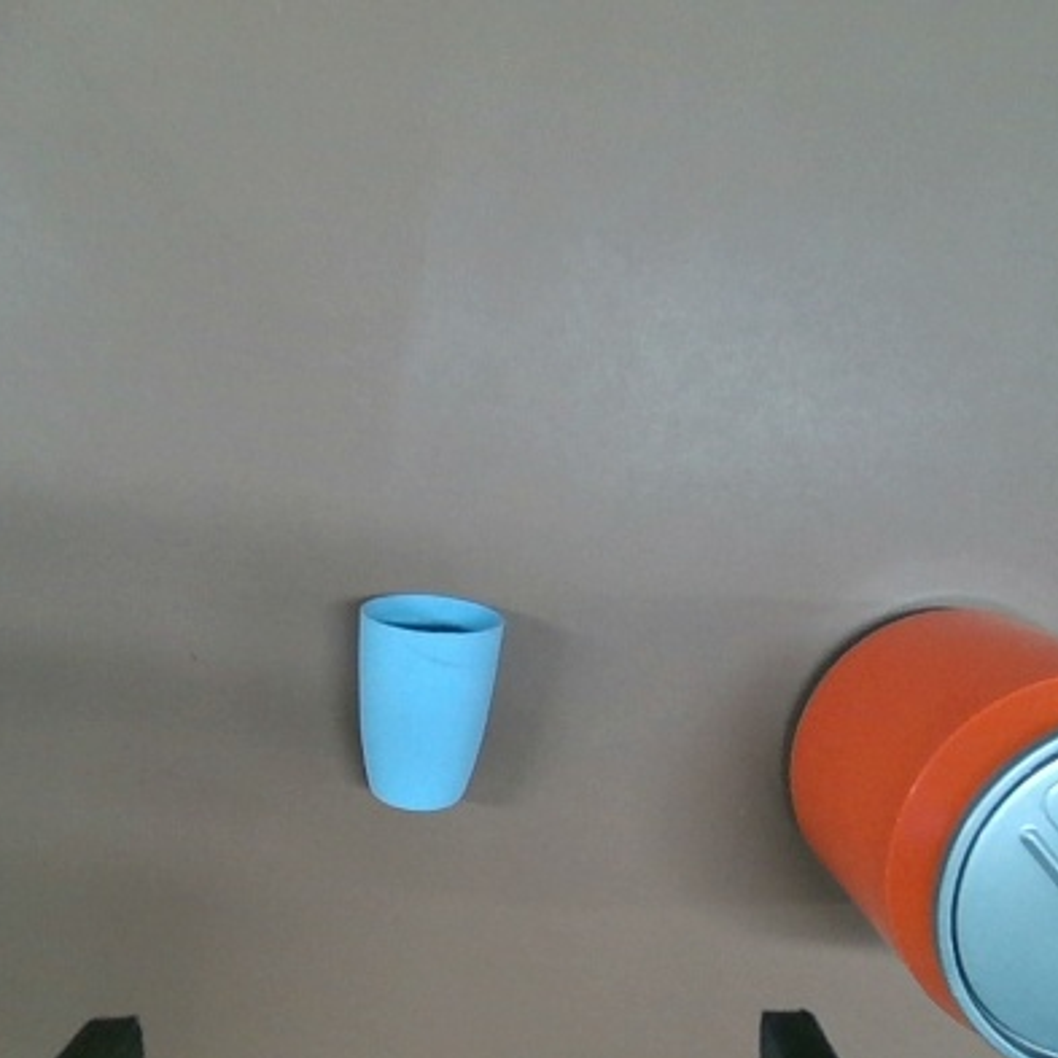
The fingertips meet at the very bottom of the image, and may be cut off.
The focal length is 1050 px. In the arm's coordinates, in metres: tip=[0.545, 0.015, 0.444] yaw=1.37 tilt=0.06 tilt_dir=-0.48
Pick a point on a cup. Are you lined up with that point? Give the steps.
Cup: pixel (429, 701)
Where the gripper would land: (510, 620)
Gap right in the picture ≈ -0.040 m
Gap up in the picture ≈ -0.032 m
Picture right, in the arm's axes = (cos(yaw), sin(yaw)) = (cos(1.37), sin(1.37)) = (0.199, 0.980)
Picture up, in the arm's axes = (-sin(yaw), cos(yaw)) = (-0.980, 0.199)
Move = gap right × picture right + gap up × picture up = -0.040 × (0.199, 0.980) + (-0.032) × (-0.980, 0.199) = (0.023, -0.046) m
Goal = tip + move = (0.545, 0.015) + (0.023, -0.046) = (0.568, -0.031) m
Length of the move = √(0.023² + (-0.046)²) = 0.051 m
Lined up (within 0.02 m)? 0.051 ≥ 0.02, so no
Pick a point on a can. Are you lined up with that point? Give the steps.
Can: pixel (1056, 838)
Where the gripper would land: (510, 620)
Gap right in the picture ≈ 0.219 m
Gap up in the picture ≈ -0.060 m
Picture right, in the arm's axes = (cos(yaw), sin(yaw)) = (cos(1.37), sin(1.37)) = (0.199, 0.980)
Picture up, in the arm's axes = (-sin(yaw), cos(yaw)) = (-0.980, 0.199)
Move = gap right × picture right + gap up × picture up = 0.219 × (0.199, 0.980) + (-0.060) × (-0.980, 0.199) = (0.102, 0.203) m
Goal = tip + move = (0.545, 0.015) + (0.102, 0.203) = (0.647, 0.218) m
Length of the move = √(0.102² + 0.203²) = 0.227 m
Lined up (within 0.02 m)? 0.227 ≥ 0.02, so no
